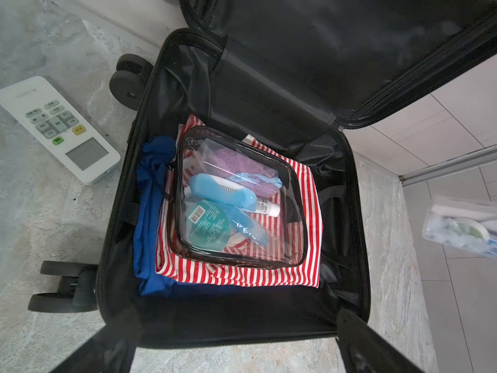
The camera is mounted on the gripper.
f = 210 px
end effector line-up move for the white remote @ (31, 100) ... left: 24 centimeters, up: 7 centimeters
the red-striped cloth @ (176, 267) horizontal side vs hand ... left
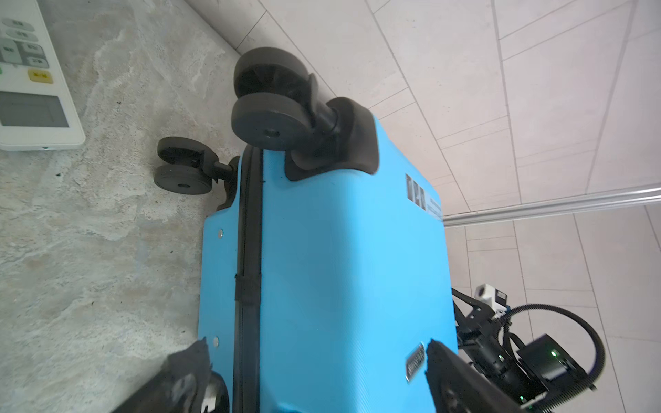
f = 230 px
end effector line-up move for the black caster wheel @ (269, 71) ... left: 3 centimeters, up: 10 centimeters
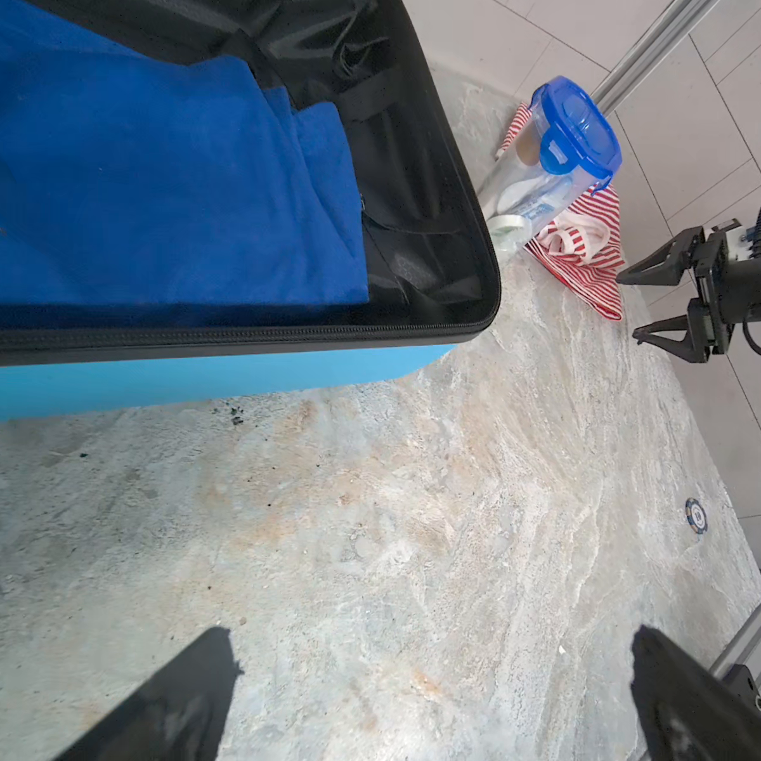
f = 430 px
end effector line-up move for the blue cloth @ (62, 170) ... left: 17 centimeters, up: 9 centimeters
